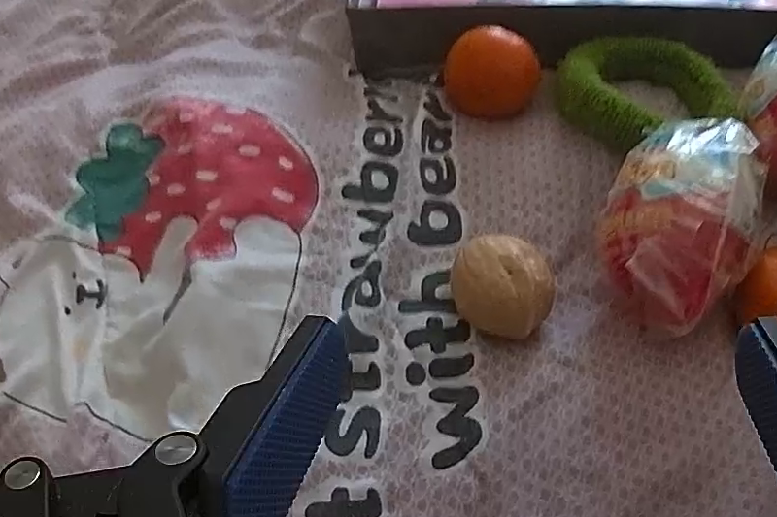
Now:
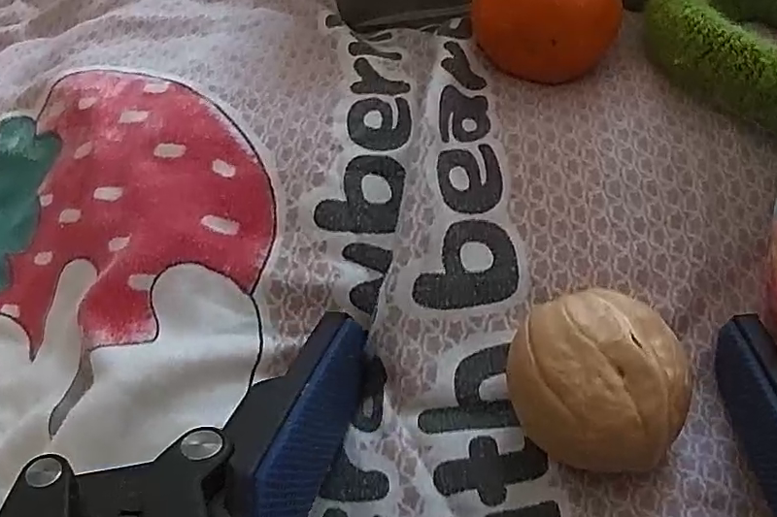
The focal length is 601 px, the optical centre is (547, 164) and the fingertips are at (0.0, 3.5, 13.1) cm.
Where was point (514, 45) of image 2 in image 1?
[468, 96]
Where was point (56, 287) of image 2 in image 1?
[163, 235]
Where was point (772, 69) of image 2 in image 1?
[624, 114]
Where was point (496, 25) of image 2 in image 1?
[458, 83]
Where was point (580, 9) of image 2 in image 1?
[510, 74]
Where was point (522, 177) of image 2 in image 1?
[467, 176]
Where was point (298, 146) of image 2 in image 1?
[333, 152]
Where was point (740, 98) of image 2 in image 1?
[606, 132]
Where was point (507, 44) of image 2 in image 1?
[464, 95]
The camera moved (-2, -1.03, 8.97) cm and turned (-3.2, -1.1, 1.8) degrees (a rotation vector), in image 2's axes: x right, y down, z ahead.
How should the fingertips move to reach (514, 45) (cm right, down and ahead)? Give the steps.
Same point in image 1: (468, 96)
Lens distortion: small
Corrected for the turn = (468, 96) rotated by (3.2, 1.1, -1.8) degrees = (477, 64)
Parallax in x = 477 - 514 = -37 px
Pixels from centre = 477 - 547 = -70 px
Depth = (focal length * move right - pixels from centre * move ahead) / parallax = (601 * (-2) - (-70) * 8.97) / (-37) = (-1202 - (-627.9)) / (-37) = -574.1 / (-37) = 15.5 cm
Right of the camera = (x - centre x) * depth / focal length = (514 - 547) * 15.5 / 601 = -0.9 cm
Down from the camera = (y - centre y) * depth / focal length = (45 - 164) * 15.5 / 601 = -3.1 cm
Offset = (right, down, depth) - fingertips = (-0.9, -3.1, 15.5) - (0.0, 3.5, 13.1) = (-0.9, -6.6, 2.4) cm
Between the fingers? no
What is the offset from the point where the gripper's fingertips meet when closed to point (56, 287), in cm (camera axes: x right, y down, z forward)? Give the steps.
Same point in image 1: (163, 235)
Lens distortion: too large to triangulate
Depth ~ 11.1 cm
Right of the camera ~ -12.3 cm
Down from the camera ~ 3.1 cm
Offset = (right, down, depth) - fingertips = (-12.3, 3.1, 11.1) - (0.0, 3.5, 13.1) = (-12.3, -0.4, -2.0) cm
Between the fingers? no
